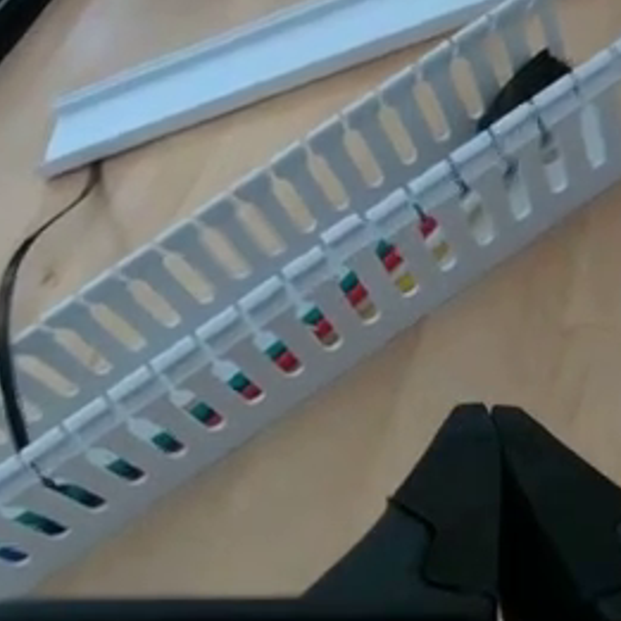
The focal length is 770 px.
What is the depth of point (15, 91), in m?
0.44
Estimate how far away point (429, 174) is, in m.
0.21
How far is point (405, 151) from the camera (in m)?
0.27
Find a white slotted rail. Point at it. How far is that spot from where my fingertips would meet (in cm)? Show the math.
Where the fingertips would meet: at (500, 446), depth ≈ 11.0 cm
White slotted rail: at (210, 331), depth ≈ 20.7 cm
Forward = object depth - fingertip depth = 20.7 - 11.0 = 9.7 cm
Right of the fingertips ≈ -6.9 cm
Down from the fingertips ≈ -1.4 cm
Distance = √(forward² + right² + down²) = √(9.7² + (-6.9)² + (-1.4)²) = 12.0 cm
